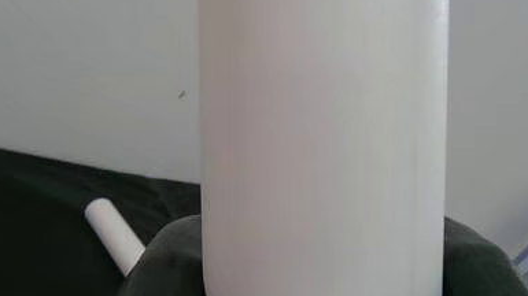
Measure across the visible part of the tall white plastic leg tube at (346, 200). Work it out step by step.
Real size ≈ 2.9 cm
Opposite edges: (203, 200), (442, 200)
Size in the image = 442 - 203 = 239 px
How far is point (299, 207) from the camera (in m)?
0.061
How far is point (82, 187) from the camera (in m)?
0.575
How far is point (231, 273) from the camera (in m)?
0.065
